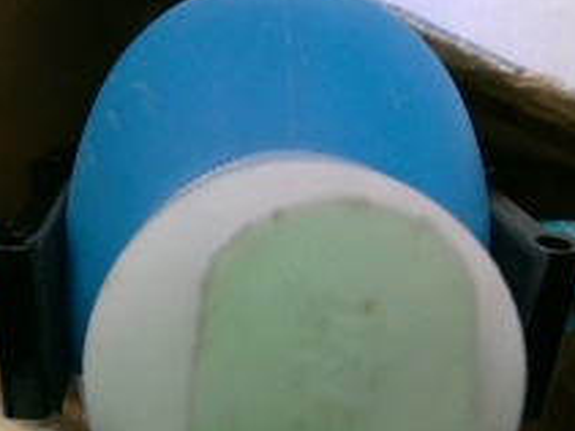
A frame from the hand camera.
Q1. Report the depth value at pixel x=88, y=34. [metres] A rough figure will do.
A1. Roughly 0.18 m.

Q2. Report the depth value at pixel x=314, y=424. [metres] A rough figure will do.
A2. Roughly 0.06 m.

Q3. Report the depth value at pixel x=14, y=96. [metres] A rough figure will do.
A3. Roughly 0.15 m.

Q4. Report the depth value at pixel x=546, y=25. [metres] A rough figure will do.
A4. Roughly 0.26 m.

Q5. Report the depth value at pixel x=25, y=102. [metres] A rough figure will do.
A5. Roughly 0.15 m.

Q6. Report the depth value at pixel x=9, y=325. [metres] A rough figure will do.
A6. Roughly 0.08 m.

